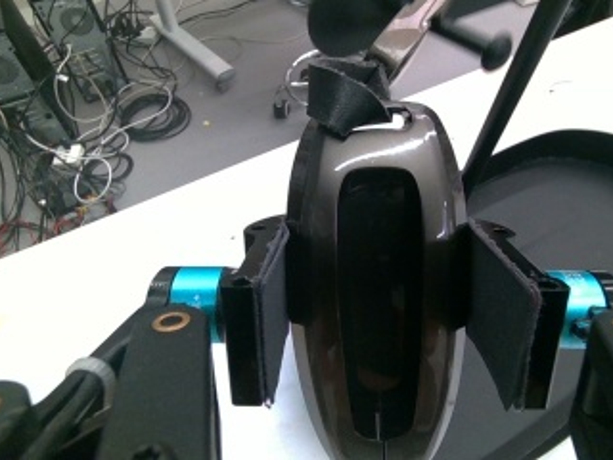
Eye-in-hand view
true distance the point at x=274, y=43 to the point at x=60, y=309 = 156.9cm
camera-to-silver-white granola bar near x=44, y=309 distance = not in this picture
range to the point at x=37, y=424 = 5.5cm
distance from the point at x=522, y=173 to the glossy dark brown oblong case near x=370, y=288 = 28.0cm
